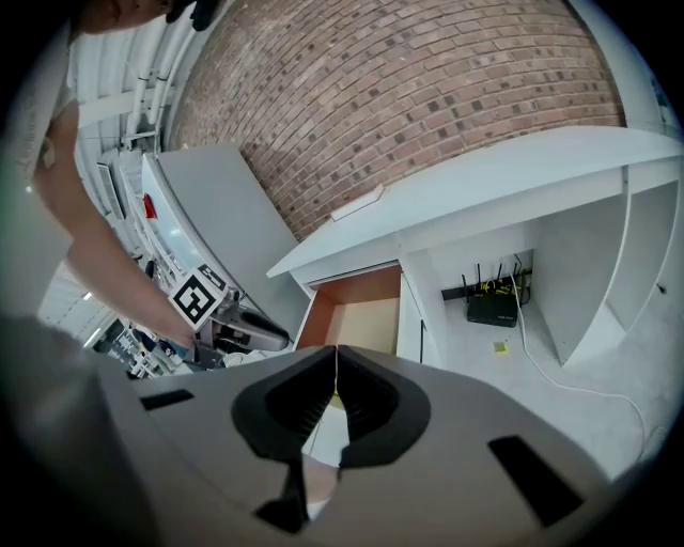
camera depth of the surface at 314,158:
74.6 cm.
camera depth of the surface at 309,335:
44.6 cm.
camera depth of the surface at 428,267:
55.6 cm.
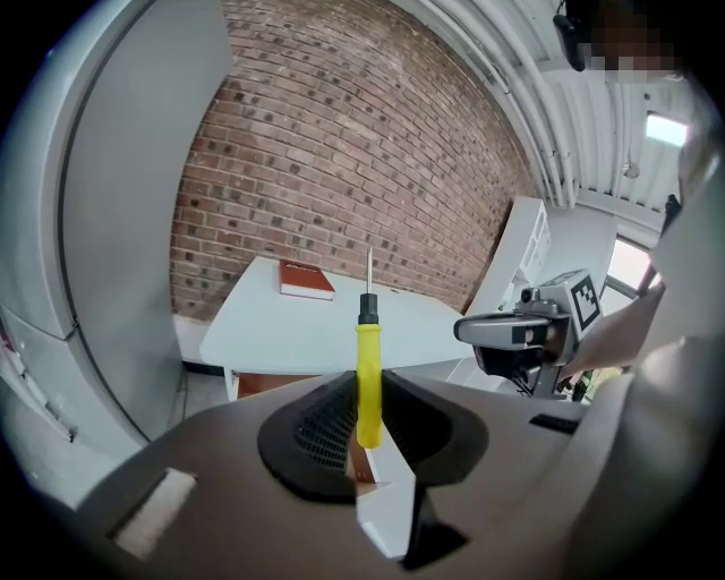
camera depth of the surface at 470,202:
107.1 cm.
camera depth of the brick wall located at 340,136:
61.0 cm.
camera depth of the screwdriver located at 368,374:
11.5 cm.
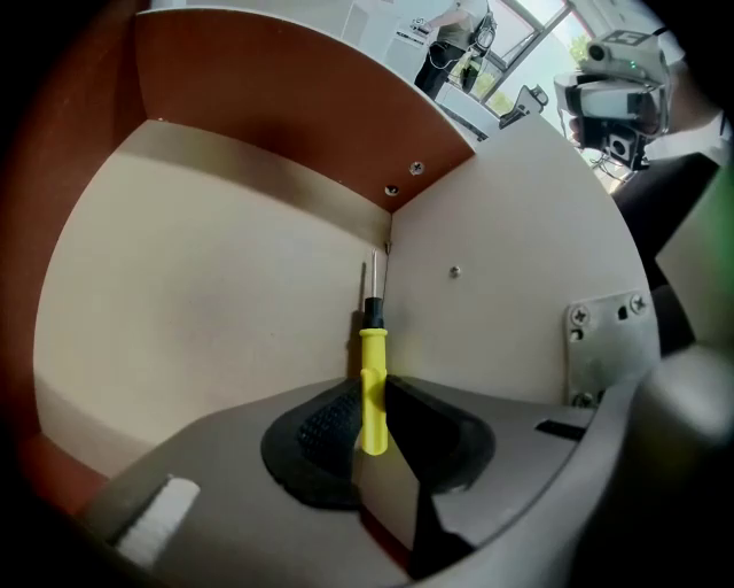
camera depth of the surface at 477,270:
8.3 cm.
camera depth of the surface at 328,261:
12.2 cm.
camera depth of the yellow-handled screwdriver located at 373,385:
10.5 cm.
